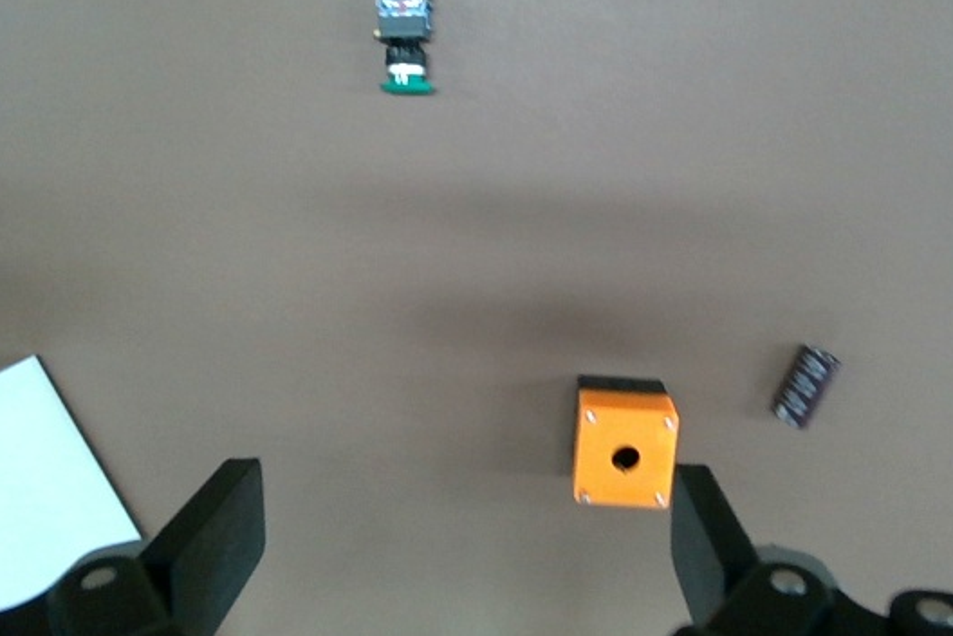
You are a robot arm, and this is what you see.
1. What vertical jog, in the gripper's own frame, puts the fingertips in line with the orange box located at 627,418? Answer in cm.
down 12.5 cm
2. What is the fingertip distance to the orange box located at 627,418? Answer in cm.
38.1 cm
